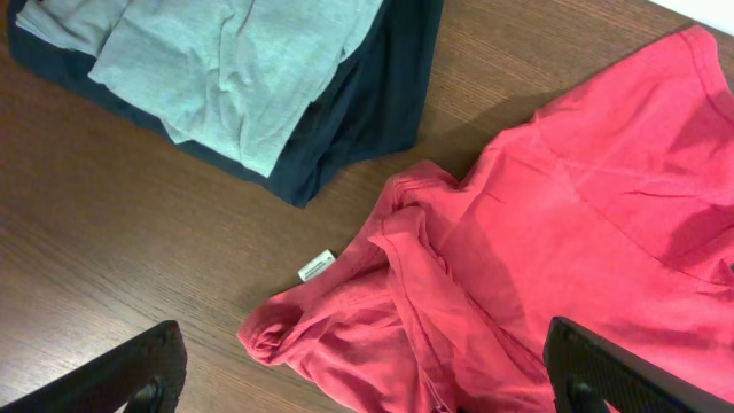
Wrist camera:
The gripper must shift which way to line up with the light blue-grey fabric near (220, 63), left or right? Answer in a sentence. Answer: The light blue-grey fabric near (220, 63) is positioned to the gripper's left.
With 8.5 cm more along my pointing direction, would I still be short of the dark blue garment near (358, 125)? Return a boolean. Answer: true
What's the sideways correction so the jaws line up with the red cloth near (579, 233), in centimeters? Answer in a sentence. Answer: Lining my fingers up with the red cloth near (579, 233) takes a sideways move of 17.1 cm to the right.
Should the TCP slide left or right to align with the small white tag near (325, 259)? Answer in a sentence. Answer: To line up with the small white tag near (325, 259), the gripper must shift left.
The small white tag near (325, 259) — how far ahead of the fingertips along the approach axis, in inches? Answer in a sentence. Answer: Along where the gripper points, the separation between its tips and the small white tag near (325, 259) is 7.6 in.
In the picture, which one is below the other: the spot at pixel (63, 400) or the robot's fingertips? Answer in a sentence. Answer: The spot at pixel (63, 400) appears below the robot's fingertips in the picture.
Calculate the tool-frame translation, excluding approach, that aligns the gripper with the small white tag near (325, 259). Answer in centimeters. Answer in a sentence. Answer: In the gripper's own frame, pointing the fingers straight at the small white tag near (325, 259) calls for a shift of 3.7 cm to the left and 10.6 cm down.
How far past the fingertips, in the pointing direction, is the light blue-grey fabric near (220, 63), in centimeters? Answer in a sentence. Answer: Looking down the gripper's axis, the fingertips are behind the light blue-grey fabric near (220, 63) by 18.3 cm.
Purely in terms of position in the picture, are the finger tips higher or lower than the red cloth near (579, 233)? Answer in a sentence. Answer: In the picture, the finger tips appear lower than the red cloth near (579, 233).
